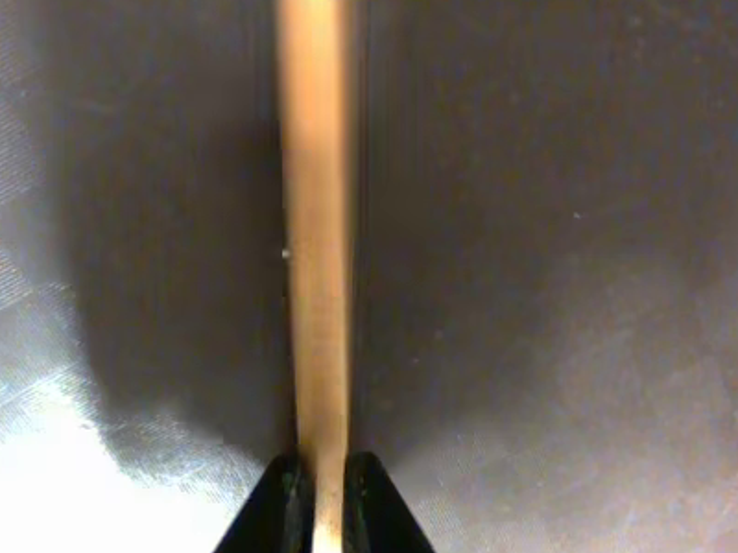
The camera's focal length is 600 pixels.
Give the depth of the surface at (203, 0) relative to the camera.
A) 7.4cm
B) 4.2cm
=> A
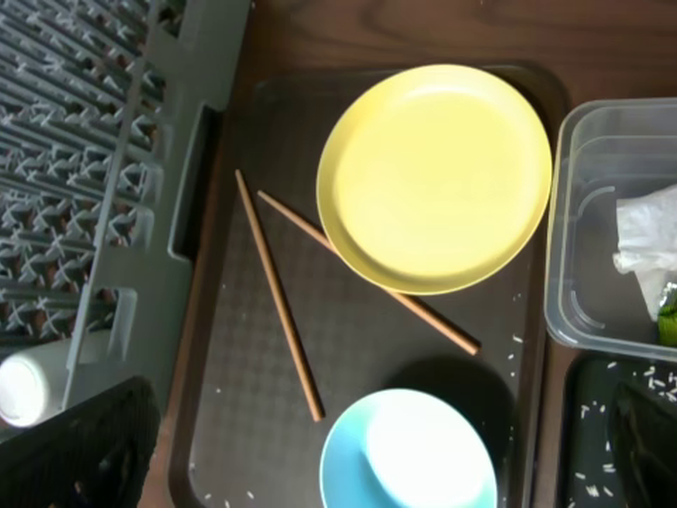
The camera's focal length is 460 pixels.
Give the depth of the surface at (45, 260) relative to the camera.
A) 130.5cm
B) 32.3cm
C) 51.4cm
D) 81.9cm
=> C
